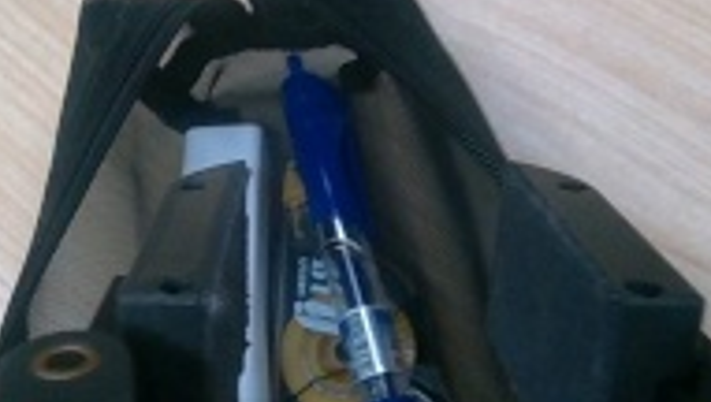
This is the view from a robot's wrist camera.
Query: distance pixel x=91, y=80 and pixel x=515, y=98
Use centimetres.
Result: Best guess: 11.0 centimeters.
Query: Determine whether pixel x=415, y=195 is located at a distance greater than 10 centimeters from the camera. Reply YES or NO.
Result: YES
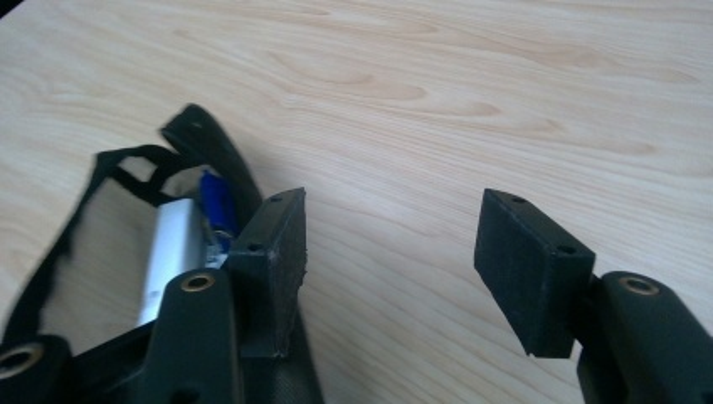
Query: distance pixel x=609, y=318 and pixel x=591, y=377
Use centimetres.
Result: Best guess: 1.3 centimeters.
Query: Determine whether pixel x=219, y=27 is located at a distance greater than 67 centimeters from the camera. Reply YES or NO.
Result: NO
